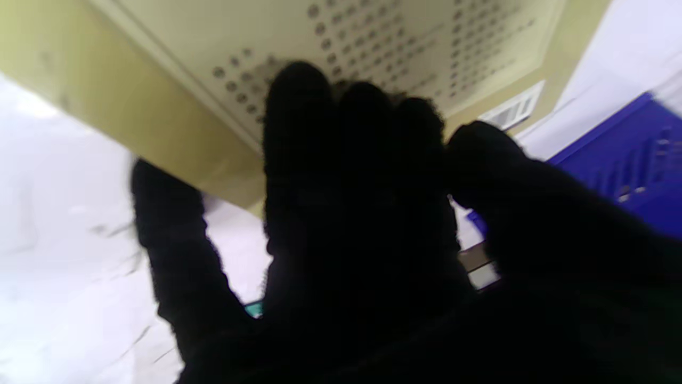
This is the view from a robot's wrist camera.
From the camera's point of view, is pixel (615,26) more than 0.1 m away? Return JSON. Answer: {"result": true}
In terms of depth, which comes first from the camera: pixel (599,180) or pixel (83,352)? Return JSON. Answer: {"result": "pixel (83,352)"}
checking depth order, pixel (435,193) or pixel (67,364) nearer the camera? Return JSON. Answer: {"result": "pixel (435,193)"}
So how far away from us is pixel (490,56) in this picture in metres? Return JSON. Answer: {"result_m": 0.120}
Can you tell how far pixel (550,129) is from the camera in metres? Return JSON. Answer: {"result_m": 0.207}
